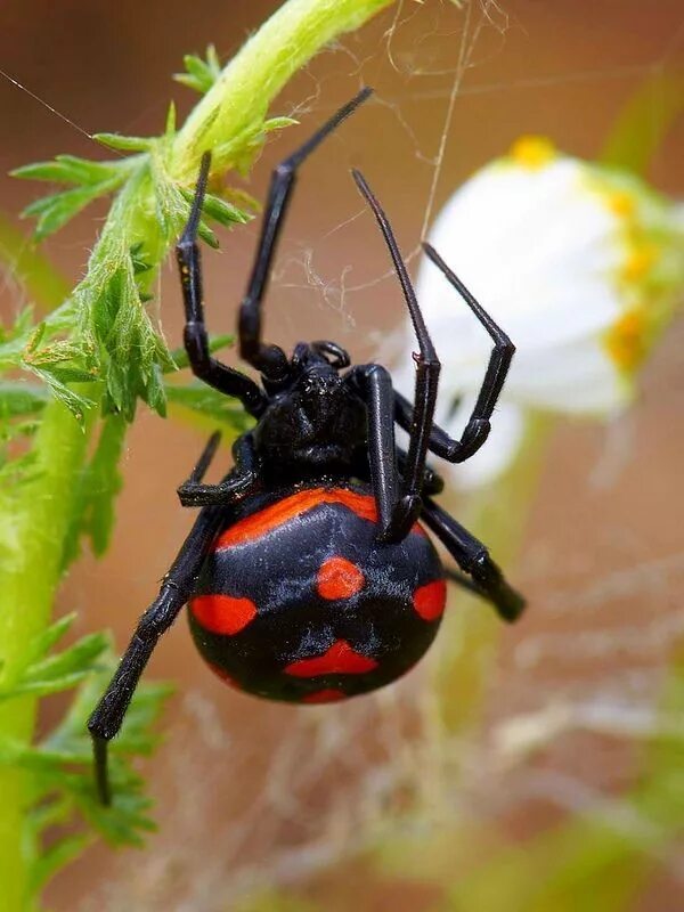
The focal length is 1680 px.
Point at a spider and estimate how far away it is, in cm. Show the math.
Location: (316, 504)
Endpoints: (282, 698), (367, 88)
Apparent size = sqrt((367 - 282)**2 + (698 - 88)**2) = 616 px
Actual size ~ 2.4 cm
Depth = focal length * actual size / apparent size = 1680 * 2.4 / 616 = 6.5 cm
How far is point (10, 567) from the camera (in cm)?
6.4
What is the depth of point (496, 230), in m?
0.086
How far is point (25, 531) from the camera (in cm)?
6.3
